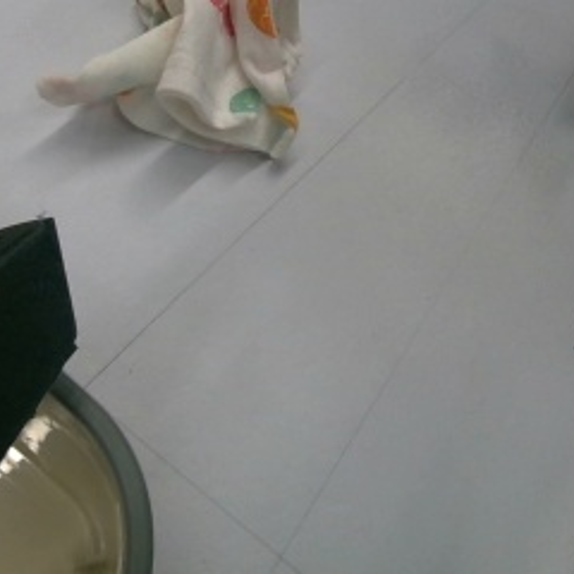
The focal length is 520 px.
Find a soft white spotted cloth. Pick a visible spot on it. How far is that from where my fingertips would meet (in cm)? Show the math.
Where the fingertips would meet: at (314, 264), depth ≈ 10.8 cm
Soft white spotted cloth: at (197, 77), depth ≈ 21.5 cm
Forward = object depth - fingertip depth = 21.5 - 10.8 = 10.7 cm
Right of the fingertips ≈ -4.4 cm
Down from the fingertips ≈ -8.3 cm
Distance = sqrt(forward^2 + right^2 + down^2) = sqrt(10.7^2 + (-4.4)^2 + (-8.3)^2) = 14.2 cm
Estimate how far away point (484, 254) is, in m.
0.283
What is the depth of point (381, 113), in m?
0.315
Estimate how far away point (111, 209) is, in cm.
22.8
